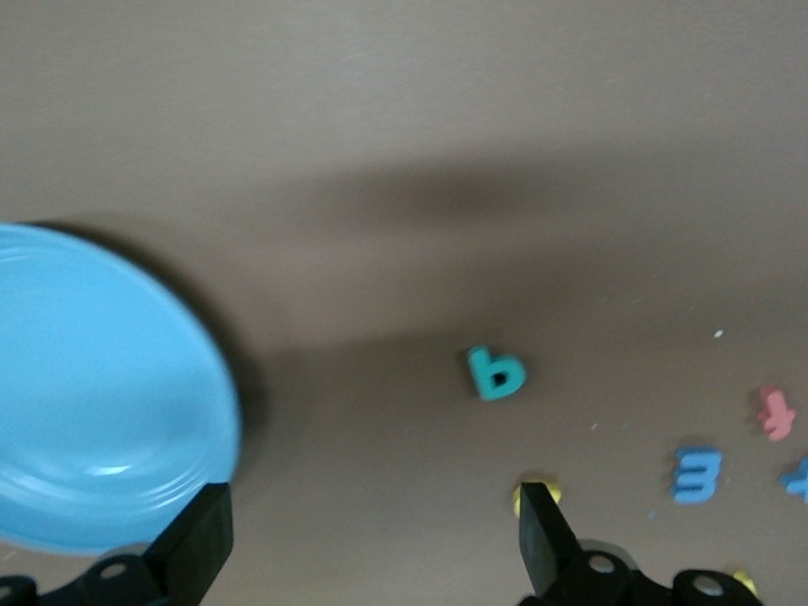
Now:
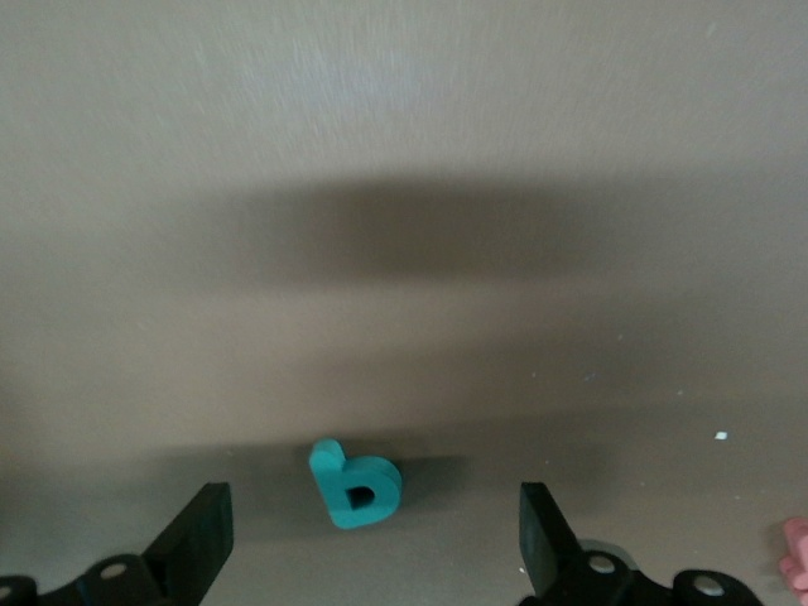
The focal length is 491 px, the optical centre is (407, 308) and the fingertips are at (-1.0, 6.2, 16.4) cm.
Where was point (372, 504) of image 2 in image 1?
[506, 383]
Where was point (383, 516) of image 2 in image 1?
[513, 390]
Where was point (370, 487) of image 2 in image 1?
[505, 373]
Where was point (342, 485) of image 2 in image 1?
[488, 373]
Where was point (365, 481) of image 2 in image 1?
[502, 370]
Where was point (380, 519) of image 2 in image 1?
[511, 392]
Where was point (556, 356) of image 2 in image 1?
[617, 285]
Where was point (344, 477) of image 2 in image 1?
[489, 369]
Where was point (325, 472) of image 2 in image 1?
[477, 367]
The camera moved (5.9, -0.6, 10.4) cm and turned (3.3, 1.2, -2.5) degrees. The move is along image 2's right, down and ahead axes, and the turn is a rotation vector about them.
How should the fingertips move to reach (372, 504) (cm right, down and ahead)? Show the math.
Match in image 1: (506, 383)
Lens distortion: small
Without the rotation = (506, 383) rotated by (-3.3, -1.2, 2.5) degrees = (492, 416)
Shift in x = 492 - 372 = 120 px
Pixels from centre = 492 - 407 = 85 px
Depth = (focal length * move right - pixels from centre * move ahead) / shift = (491 * 5.9 - 85 * 10.4) / 120 = (2896.9 - 884) / 120 = 2012.9 / 120 = 16.8 cm
Right of the camera = (x - centre x) * depth / focal length = (372 - 407) * 16.8 / 491 = -1.2 cm
Down from the camera = (y - centre y) * depth / focal length = (504 - 308) * 16.8 / 491 = 6.7 cm
From the fingertips = (right, down, depth) - fingertips = (-1.2, 6.7, 16.8) - (-1.0, 6.2, 16.4) = (-0.2, 0.5, 0.4) cm
Would closing now pinch that exact spot? yes
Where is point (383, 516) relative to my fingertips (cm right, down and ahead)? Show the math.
Match in image 1: (513, 390)
Lens distortion: small
Without the rotation = (513, 390) rotated by (-3.3, -1.2, 2.5) degrees = (499, 423)
Shift in x = 499 - 383 = 116 px
Pixels from centre = 499 - 407 = 92 px
Depth = (focal length * move right - pixels from centre * move ahead) / shift = (491 * 5.9 - 92 * 10.4) / 116 = (2896.9 - 956.8) / 116 = 1940.1 / 116 = 16.7 cm
Right of the camera = (x - centre x) * depth / focal length = (383 - 407) * 16.7 / 491 = -0.8 cm
Down from the camera = (y - centre y) * depth / focal length = (516 - 308) * 16.7 / 491 = 7.1 cm
From the fingertips = (right, down, depth) - fingertips = (-0.8, 7.1, 16.7) - (-1.0, 6.2, 16.4) = (0.2, 0.9, 0.3) cm
Would closing now pinch that exact spot? yes
